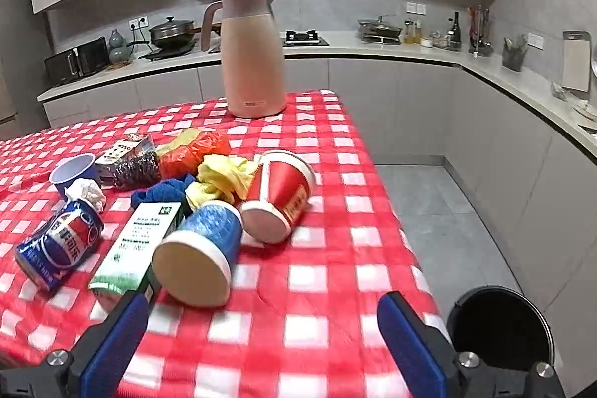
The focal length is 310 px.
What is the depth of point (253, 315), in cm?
24.7
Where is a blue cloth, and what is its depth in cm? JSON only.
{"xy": [171, 190], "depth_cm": 34.0}
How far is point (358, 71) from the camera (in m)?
1.611
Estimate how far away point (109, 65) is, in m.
1.963
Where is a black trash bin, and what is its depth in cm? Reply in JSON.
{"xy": [495, 323], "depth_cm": 45.0}
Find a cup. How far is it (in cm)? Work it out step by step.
Pixel: (284, 181)
Edge pixels: (259, 240), (295, 154)
Apparent size = √((295 − 259)² + (240 − 154)²) = 93 px
Real size ≈ 9.9 cm
Distance = focal length × real size ÷ apparent size = 310 × 9.9 ÷ 93 = 33.0 cm
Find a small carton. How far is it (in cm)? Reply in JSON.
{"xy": [124, 271], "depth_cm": 24.8}
